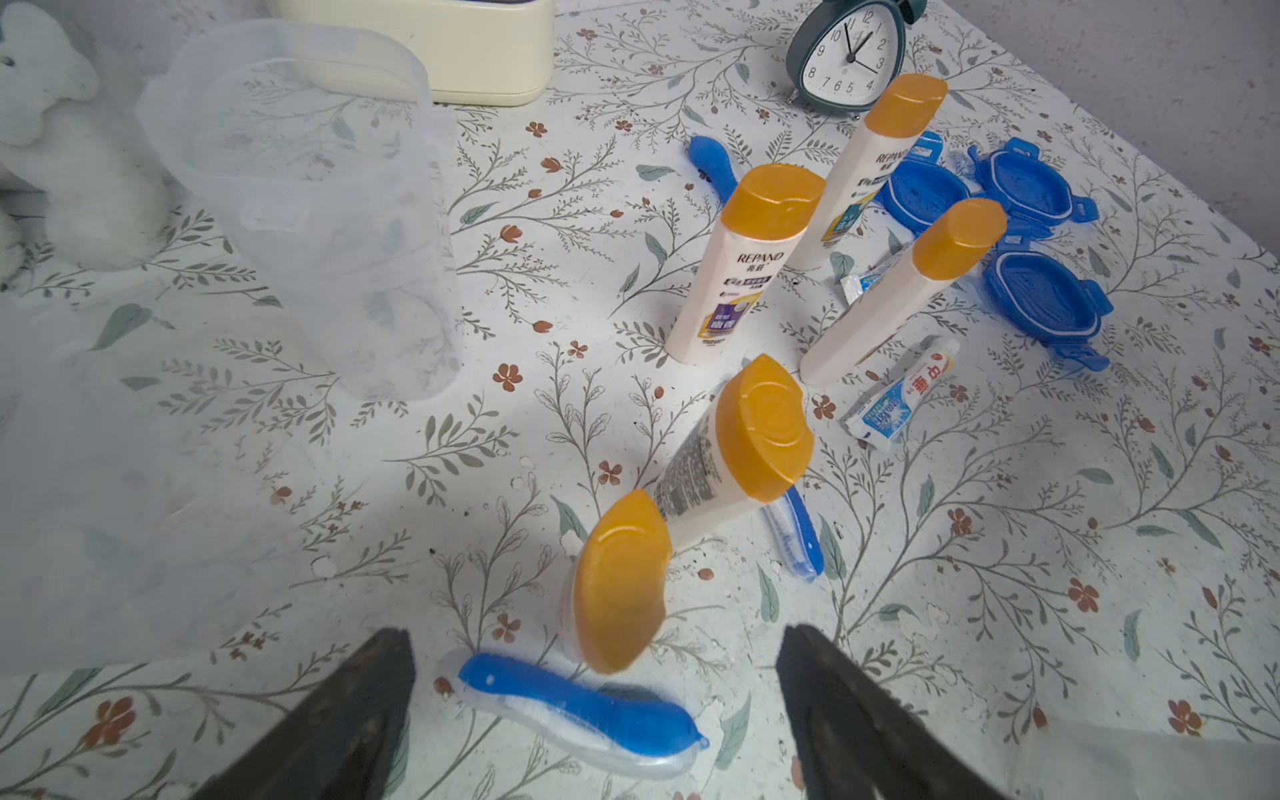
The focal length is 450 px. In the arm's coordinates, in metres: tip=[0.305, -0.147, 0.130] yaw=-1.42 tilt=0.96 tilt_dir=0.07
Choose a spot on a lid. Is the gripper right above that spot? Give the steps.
Lid: pixel (633, 623)
Spot straight below the gripper: (577, 647)
Error right in the image: about 0.010 m
Error up in the image: about 0.007 m
Image right, in the arm's axes = (cos(yaw), sin(yaw)) = (cos(-1.42), sin(-1.42)) = (0.150, -0.989)
Image up, in the arm's axes = (-sin(yaw), cos(yaw)) = (0.989, 0.150)
Move = error right * image right + error up * image up = 0.010 * (0.150, -0.989) + 0.007 * (0.989, 0.150) = (0.008, -0.009) m
Target = tip + move = (0.305, -0.147) + (0.008, -0.009) = (0.313, -0.156) m
Length of the move = sqrt(0.008^2 + (-0.009)^2) = 0.012 m
Lined up (within 0.02 m)? 0.012 < 0.02, so yes
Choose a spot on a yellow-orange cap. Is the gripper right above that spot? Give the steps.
Yellow-orange cap: pixel (762, 431)
Spot straight below the gripper: (577, 647)
Error right in the image: about 0.047 m
Error up in the image: about 0.054 m
Image right, in the arm's axes = (cos(yaw), sin(yaw)) = (cos(-1.42), sin(-1.42)) = (0.150, -0.989)
Image up, in the arm's axes = (-sin(yaw), cos(yaw)) = (0.989, 0.150)
Move = error right * image right + error up * image up = 0.047 * (0.150, -0.989) + 0.054 * (0.989, 0.150) = (0.060, -0.038) m
Target = tip + move = (0.305, -0.147) + (0.060, -0.038) = (0.365, -0.185) m
Length of the move = sqrt(0.060^2 + (-0.038)^2) = 0.071 m
Lined up (within 0.02 m)? 0.071 >= 0.02, so no
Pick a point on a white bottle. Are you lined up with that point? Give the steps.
White bottle: pixel (771, 207)
Spot straight below the gripper: (577, 647)
Error right in the image: about 0.067 m
Error up in the image: about 0.147 m
Image right, in the arm's axes = (cos(yaw), sin(yaw)) = (cos(-1.42), sin(-1.42)) = (0.150, -0.989)
Image up, in the arm's axes = (-sin(yaw), cos(yaw)) = (0.989, 0.150)
Move = error right * image right + error up * image up = 0.067 * (0.150, -0.989) + 0.147 * (0.989, 0.150) = (0.155, -0.044) m
Target = tip + move = (0.305, -0.147) + (0.155, -0.044) = (0.460, -0.191) m
Length of the move = sqrt(0.155^2 + (-0.044)^2) = 0.161 m
Lined up (within 0.02 m)? 0.161 >= 0.02, so no
